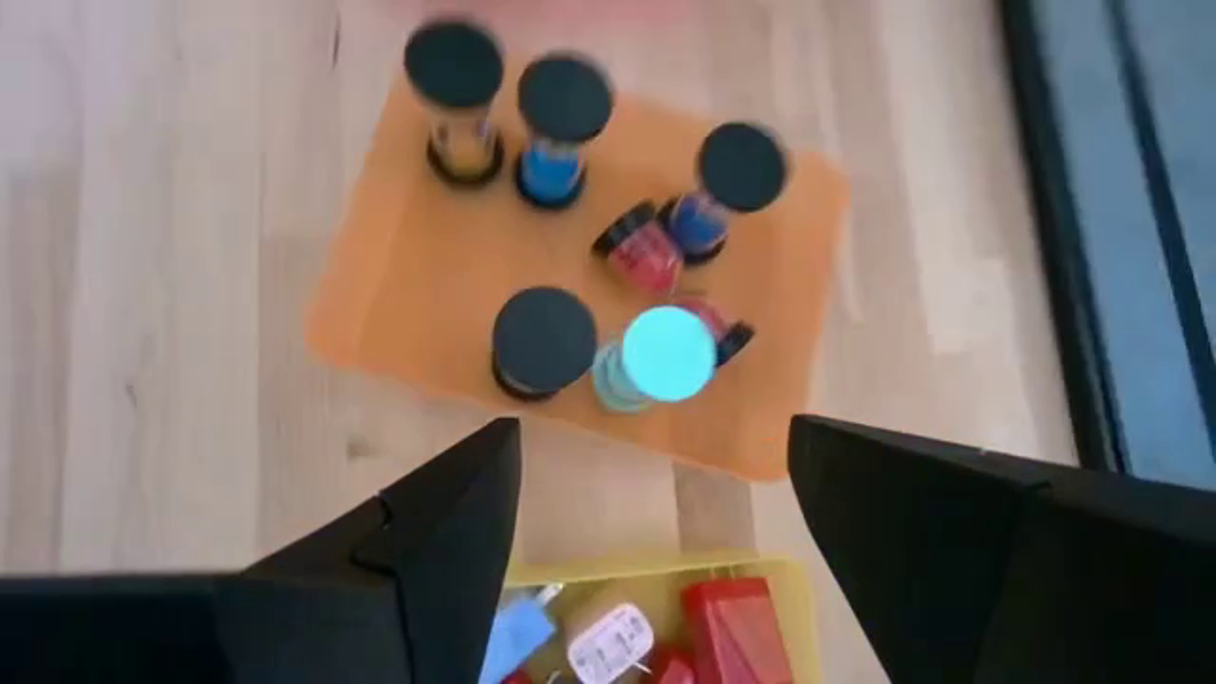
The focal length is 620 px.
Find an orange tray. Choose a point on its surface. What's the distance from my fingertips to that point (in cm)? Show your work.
Where the fingertips would meet: at (664, 443), depth: about 10.9 cm
Orange tray: at (437, 249), depth: about 37.2 cm
Ahead = object depth - fingertip depth = 37.2 - 10.9 = 26.3 cm
Right of the fingertips: about -11.1 cm
Down from the fingertips: about -7.2 cm
Distance = sqrt(ahead^2 + right^2 + down^2) = sqrt(26.3^2 + (-11.1)^2 + (-7.2)^2) = 29.4 cm
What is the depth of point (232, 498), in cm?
33.1
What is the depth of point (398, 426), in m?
0.352
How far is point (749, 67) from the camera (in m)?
0.430
